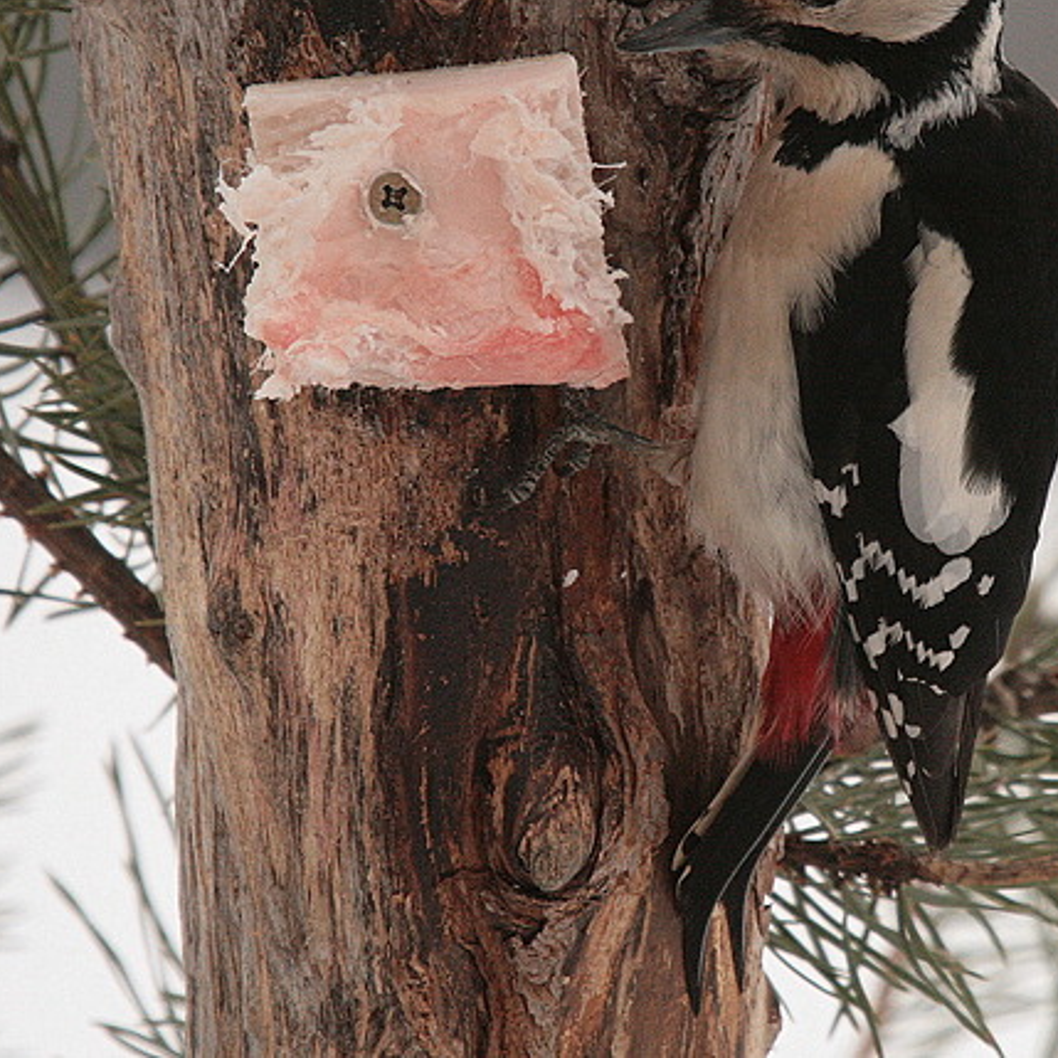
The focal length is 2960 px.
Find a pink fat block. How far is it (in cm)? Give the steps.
Pixel: (427, 233)
Opposite edges: (220, 203), (615, 272)
Size in pixels = √((615 − 220)² + (272 − 203)²) = 401 px
True size ≈ 7.6 cm
Distance from the camera = focal length × true size ÷ size in pixels = 2960 × 7.6 ÷ 401 = 56.1 cm
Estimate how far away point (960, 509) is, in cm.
62.5
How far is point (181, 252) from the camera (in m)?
0.568
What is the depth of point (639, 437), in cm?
59.6
